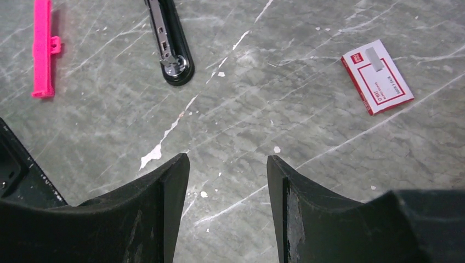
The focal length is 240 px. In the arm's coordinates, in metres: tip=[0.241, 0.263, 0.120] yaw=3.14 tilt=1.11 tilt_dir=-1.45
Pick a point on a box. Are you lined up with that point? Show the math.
Box: at (383, 90)
Where the gripper would land if it went straight down: (257, 170)
Gap right in the image ≈ 0.127 m
Gap up in the image ≈ 0.073 m
Image right, in the arm's axes = (cos(yaw), sin(yaw)) = (cos(3.14), sin(3.14)) = (-1.000, 0.002)
Image up, in the arm's axes = (-sin(yaw), cos(yaw)) = (-0.002, -1.000)
Move = gap right * image right + gap up * image up = 0.127 * (-1.000, 0.002) + 0.073 * (-0.002, -1.000) = (-0.127, -0.073) m
New position = tip + move = (0.241, 0.263) + (-0.127, -0.073) = (0.114, 0.190) m
Length of the move = sqrt((-0.127)^2 + (-0.073)^2) = 0.146 m
Lined up (within 0.02 m)? 0.146 >= 0.02, so no
